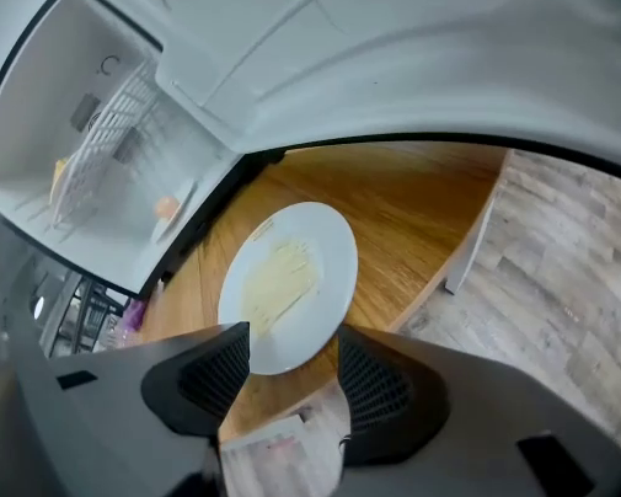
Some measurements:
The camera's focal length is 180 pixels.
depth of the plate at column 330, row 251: 5.6 in
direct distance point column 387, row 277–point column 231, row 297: 5.9 in
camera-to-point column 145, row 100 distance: 9.7 in
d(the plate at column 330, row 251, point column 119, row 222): 21.5 in
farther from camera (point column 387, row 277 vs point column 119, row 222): point column 119, row 222
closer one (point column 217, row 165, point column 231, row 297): point column 231, row 297
